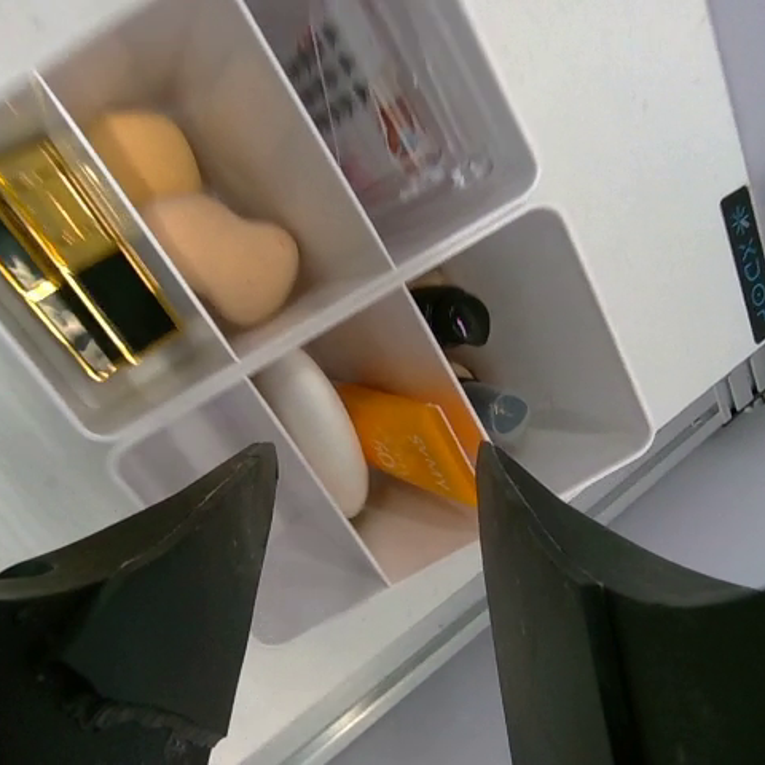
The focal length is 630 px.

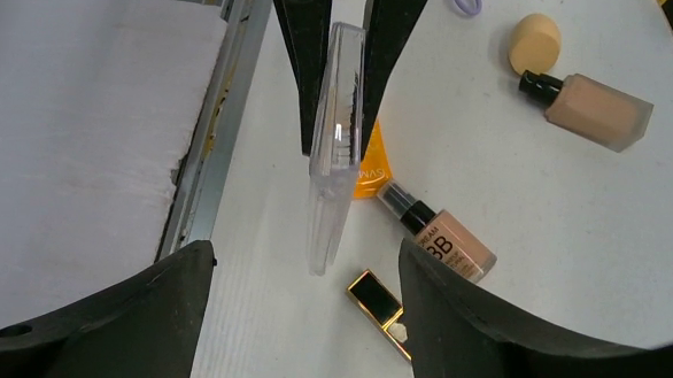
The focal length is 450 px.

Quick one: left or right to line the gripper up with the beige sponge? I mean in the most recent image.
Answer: right
